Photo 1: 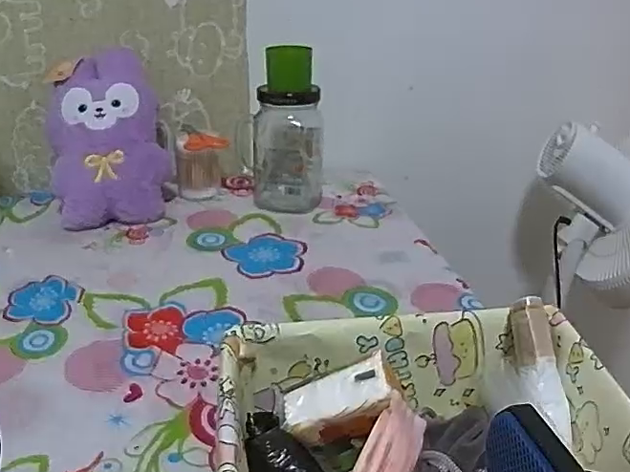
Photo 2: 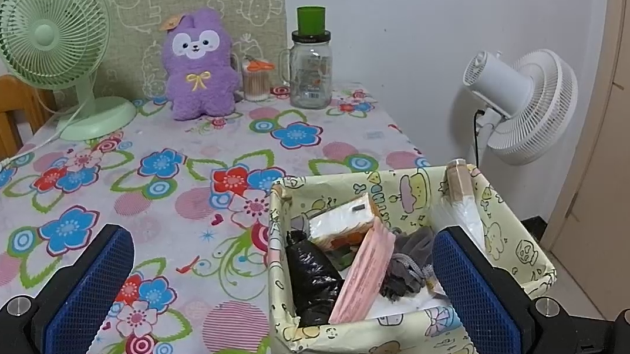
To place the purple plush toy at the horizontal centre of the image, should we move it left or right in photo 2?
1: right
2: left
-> 1
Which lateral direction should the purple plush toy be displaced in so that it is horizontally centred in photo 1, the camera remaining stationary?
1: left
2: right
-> 2
